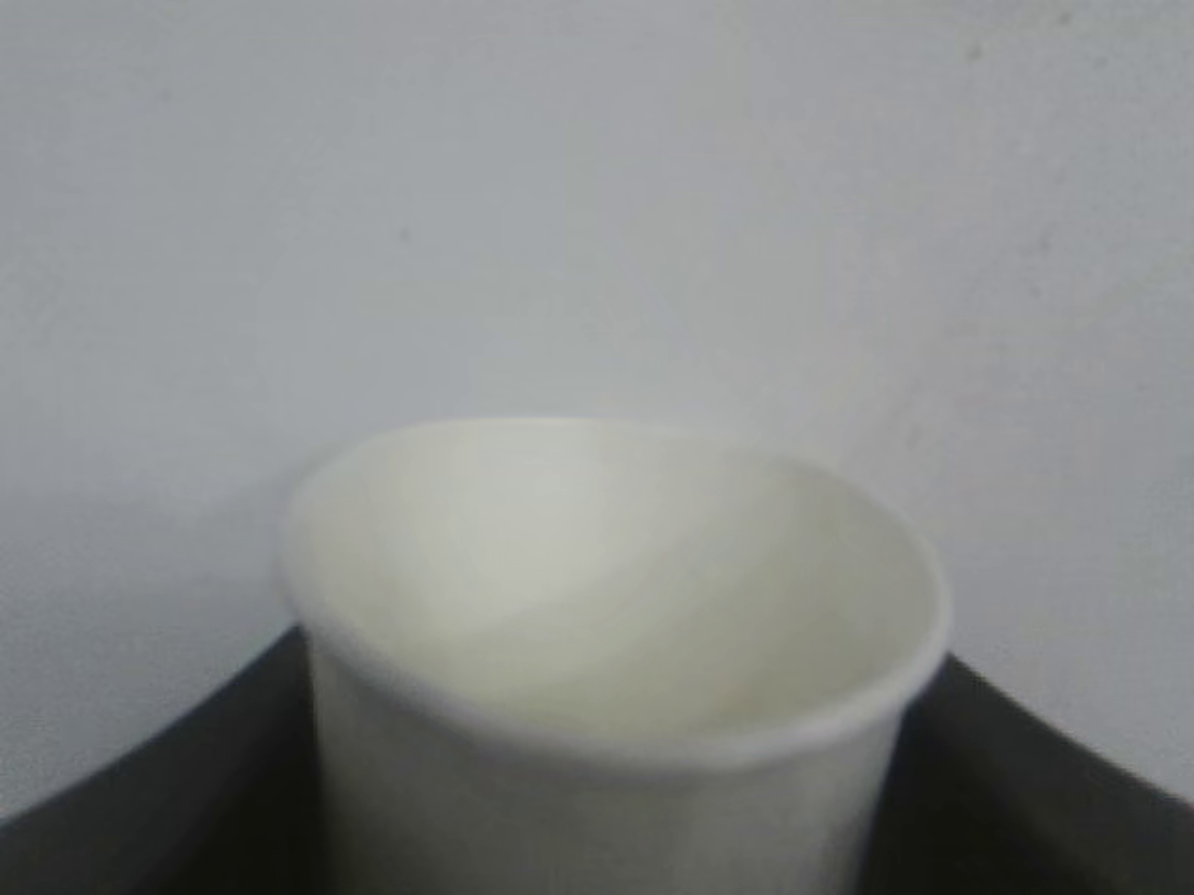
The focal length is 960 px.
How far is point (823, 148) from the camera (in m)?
0.111
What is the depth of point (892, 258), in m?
0.111
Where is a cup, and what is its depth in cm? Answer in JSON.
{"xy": [631, 610], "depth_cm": 12.2}
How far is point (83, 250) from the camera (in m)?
0.137
